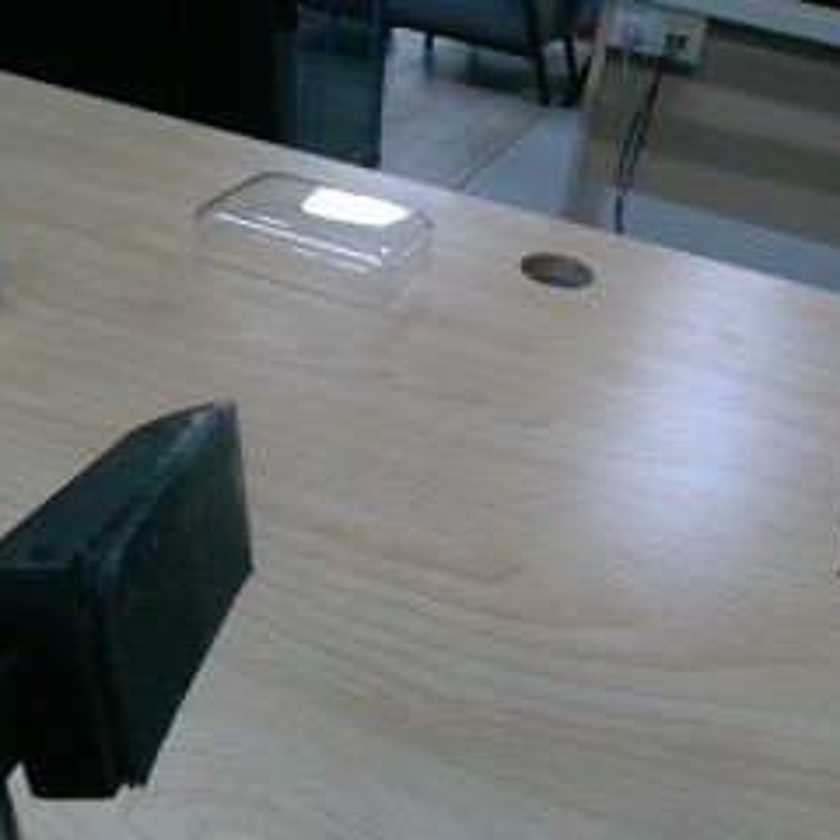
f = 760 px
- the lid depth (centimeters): 44.2
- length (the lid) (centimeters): 13.2
